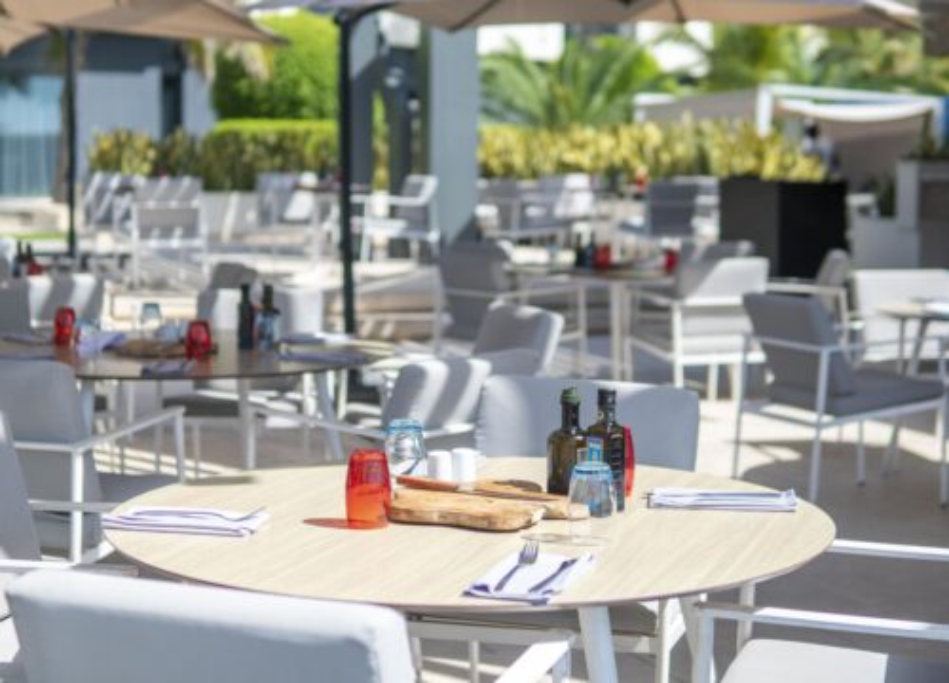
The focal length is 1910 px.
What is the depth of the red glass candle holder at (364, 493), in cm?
334.2
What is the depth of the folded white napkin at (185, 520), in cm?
328.1
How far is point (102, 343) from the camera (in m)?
5.863
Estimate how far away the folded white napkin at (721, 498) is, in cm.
353.5
